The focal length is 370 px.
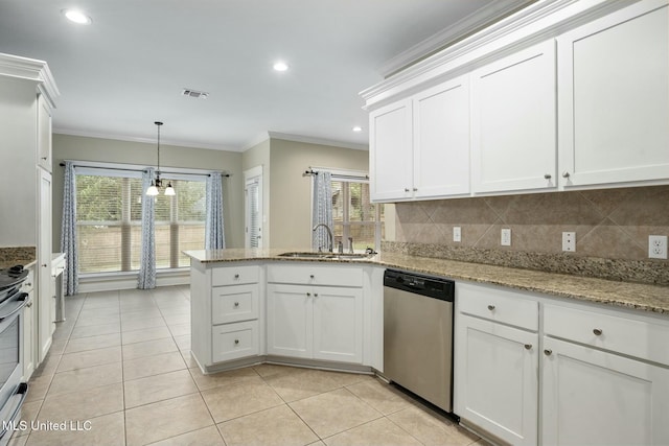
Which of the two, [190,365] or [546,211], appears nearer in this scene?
[546,211]

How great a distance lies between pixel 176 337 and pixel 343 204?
375cm

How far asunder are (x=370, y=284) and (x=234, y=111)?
3.19 metres

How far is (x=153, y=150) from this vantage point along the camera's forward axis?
6332 millimetres

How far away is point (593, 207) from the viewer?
2074 millimetres

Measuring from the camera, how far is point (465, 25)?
2.64 metres

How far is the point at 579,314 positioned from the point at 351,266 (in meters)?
1.53

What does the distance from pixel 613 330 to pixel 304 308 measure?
199 centimetres

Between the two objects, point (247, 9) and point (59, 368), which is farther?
point (59, 368)

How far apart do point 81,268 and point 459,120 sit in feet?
20.4

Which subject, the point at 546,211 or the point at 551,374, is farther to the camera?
the point at 546,211

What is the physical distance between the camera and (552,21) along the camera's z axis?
6.31ft

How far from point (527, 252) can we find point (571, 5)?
4.57 ft

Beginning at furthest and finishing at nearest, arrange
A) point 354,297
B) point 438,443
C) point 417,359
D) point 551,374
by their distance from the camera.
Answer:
point 354,297 → point 417,359 → point 438,443 → point 551,374

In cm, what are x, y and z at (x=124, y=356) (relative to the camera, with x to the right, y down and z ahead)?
(-185, 118, 323)

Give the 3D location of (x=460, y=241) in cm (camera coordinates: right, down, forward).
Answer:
(97, 15, 283)

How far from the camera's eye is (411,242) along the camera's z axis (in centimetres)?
324

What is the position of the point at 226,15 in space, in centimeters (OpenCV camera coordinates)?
(-76, -146, 256)

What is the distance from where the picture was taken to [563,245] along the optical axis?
2197 mm

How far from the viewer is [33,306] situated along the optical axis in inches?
111

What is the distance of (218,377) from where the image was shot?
2.79 m

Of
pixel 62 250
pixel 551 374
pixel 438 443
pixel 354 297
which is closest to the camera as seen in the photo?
pixel 551 374

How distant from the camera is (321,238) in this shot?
6.22 meters
